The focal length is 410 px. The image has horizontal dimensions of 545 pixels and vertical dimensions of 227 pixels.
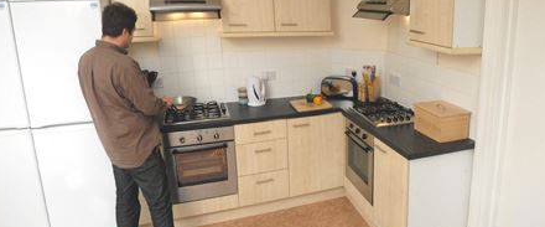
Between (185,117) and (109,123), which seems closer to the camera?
(109,123)

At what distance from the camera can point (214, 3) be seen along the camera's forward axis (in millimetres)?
2899

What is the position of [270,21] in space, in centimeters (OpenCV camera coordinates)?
(-2, -71, 317)

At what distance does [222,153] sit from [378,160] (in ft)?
3.56

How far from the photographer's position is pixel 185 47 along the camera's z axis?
329cm

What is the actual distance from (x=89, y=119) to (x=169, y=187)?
69cm

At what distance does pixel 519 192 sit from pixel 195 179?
2.03 metres

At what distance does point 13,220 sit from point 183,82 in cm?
161

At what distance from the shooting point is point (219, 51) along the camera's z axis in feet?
11.1

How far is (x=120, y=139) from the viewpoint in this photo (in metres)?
2.33

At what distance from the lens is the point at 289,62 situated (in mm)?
3635

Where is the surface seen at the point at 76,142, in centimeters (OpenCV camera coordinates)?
(-130, 19, 258)

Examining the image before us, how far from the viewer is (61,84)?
8.09ft

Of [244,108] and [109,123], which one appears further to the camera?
[244,108]

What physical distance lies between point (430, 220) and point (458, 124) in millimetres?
602

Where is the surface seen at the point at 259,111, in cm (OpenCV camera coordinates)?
(-11, -2, 325)

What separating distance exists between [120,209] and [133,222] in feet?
0.42

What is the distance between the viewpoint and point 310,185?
337cm

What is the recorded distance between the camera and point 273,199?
3279 mm

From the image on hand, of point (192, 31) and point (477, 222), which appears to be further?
point (192, 31)

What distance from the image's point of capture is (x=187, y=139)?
9.48ft
